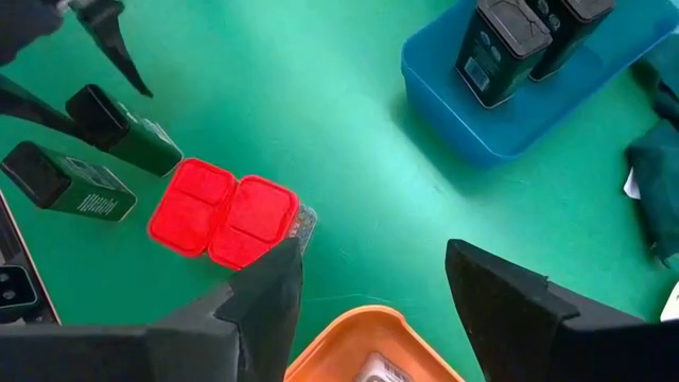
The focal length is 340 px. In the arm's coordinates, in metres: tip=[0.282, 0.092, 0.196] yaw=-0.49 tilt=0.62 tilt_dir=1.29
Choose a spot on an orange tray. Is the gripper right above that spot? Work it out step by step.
Orange tray: pixel (370, 345)
Spot straight below the gripper: (388, 268)
Error right in the picture: about -0.016 m
Error up in the picture: about -0.062 m
Picture right, in the arm's axes = (cos(yaw), sin(yaw)) = (cos(-0.49), sin(-0.49)) = (0.882, -0.471)
Picture up, in the arm's axes = (-sin(yaw), cos(yaw)) = (0.471, 0.882)
Move = error right * picture right + error up * picture up = -0.016 * (0.882, -0.471) + (-0.062) * (0.471, 0.882) = (-0.043, -0.047) m
New position = tip + move = (0.282, 0.092) + (-0.043, -0.047) = (0.239, 0.045) m
Distance to move = sqrt((-0.043)^2 + (-0.047)^2) = 0.064 m
Lined up (within 0.02 m)? 0.064 >= 0.02, so no
